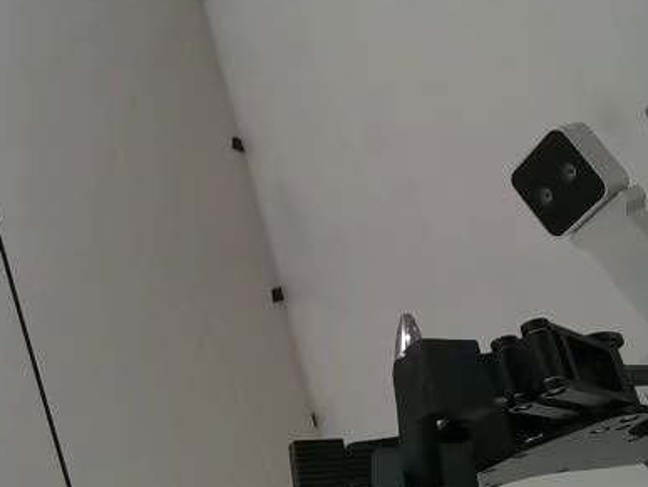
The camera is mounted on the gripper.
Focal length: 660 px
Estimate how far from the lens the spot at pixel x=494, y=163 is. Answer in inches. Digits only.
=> 30.5
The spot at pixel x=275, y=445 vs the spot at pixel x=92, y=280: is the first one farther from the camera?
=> yes
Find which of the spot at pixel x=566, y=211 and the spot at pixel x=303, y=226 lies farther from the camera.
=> spot at pixel x=303, y=226
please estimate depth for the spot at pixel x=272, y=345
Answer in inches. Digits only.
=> 34.0
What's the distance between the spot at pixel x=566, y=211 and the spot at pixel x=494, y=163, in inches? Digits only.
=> 18.6
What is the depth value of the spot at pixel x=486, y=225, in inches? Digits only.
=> 31.1
